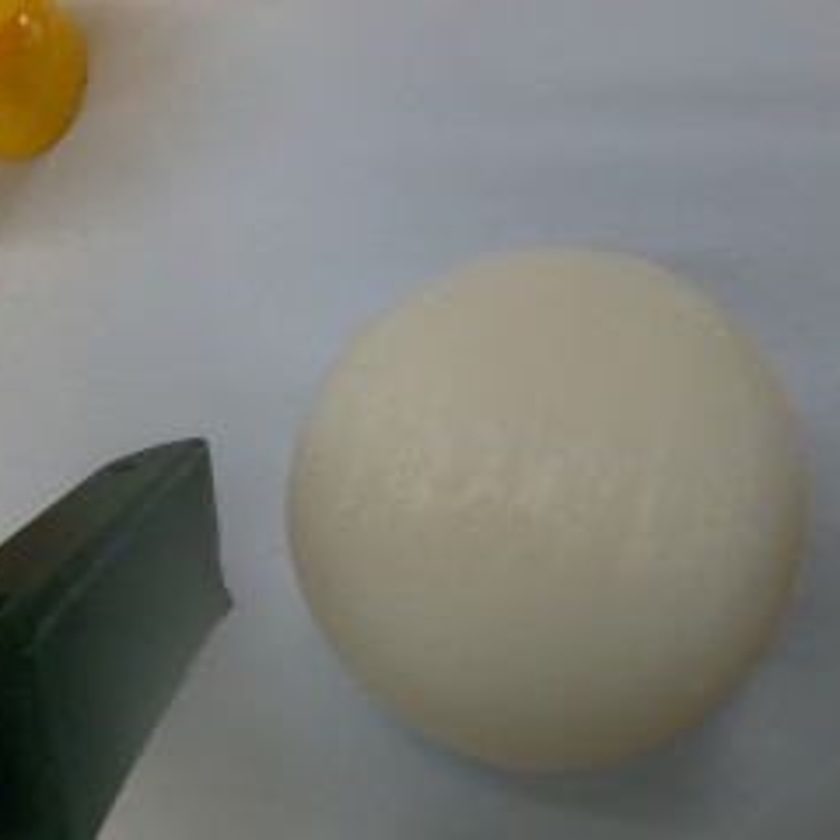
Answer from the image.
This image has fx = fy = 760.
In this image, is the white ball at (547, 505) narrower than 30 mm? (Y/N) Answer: N
